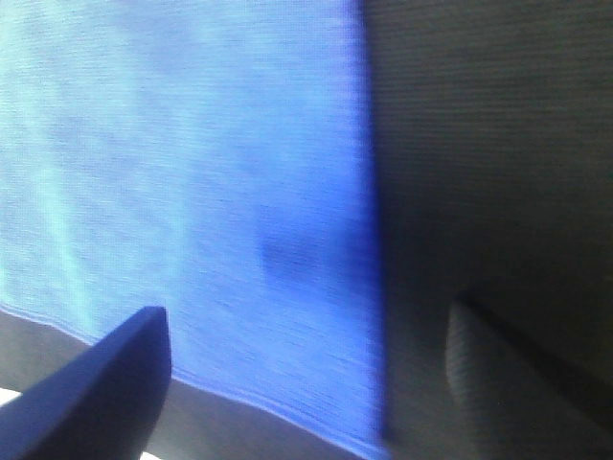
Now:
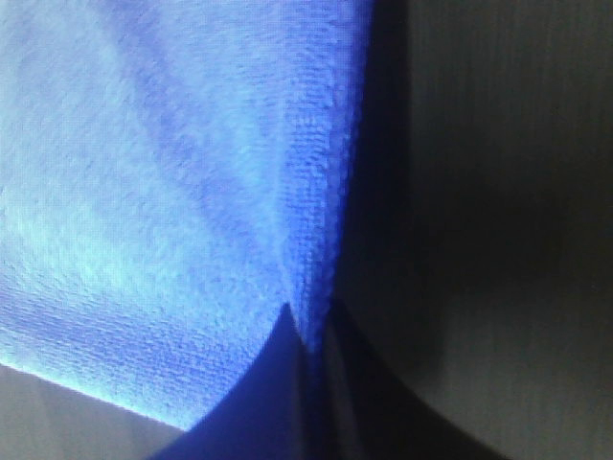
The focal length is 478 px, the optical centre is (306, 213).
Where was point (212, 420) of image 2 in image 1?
on the gripper
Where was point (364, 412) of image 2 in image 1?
on the gripper
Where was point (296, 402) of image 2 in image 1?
on the gripper
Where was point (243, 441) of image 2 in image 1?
on the gripper
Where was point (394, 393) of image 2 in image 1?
on the gripper
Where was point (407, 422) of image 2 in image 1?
on the gripper
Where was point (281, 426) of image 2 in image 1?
on the gripper
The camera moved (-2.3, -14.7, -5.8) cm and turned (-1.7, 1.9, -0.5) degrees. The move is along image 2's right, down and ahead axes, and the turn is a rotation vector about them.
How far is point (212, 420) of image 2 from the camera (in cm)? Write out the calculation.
Same point in image 1: it moves with the camera, so can't triangulate
Estimated depth ~ 7.1 cm
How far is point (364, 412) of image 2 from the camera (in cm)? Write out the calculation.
Same point in image 1: it moves with the camera, so can't triangulate
Estimated depth ~ 7.1 cm
